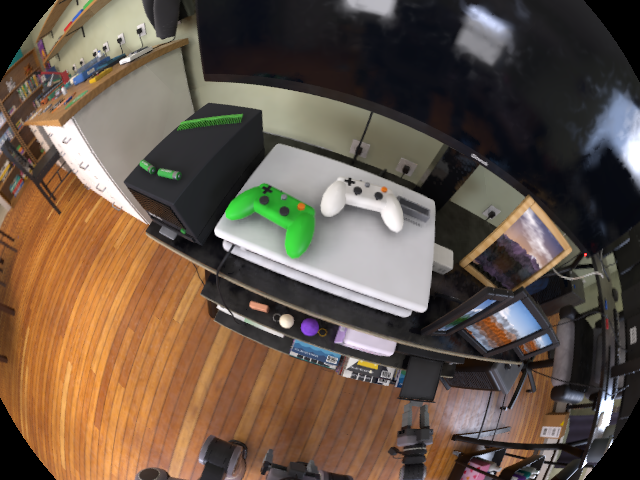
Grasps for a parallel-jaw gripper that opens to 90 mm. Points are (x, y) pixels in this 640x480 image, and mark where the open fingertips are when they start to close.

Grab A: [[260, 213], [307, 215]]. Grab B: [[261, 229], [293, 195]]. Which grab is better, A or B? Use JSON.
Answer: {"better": "B", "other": "too_narrow"}

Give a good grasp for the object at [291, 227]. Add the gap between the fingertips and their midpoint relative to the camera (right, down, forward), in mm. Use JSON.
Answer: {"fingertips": [[265, 230], [294, 196]], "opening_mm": 84, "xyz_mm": [-66, -46, 352]}

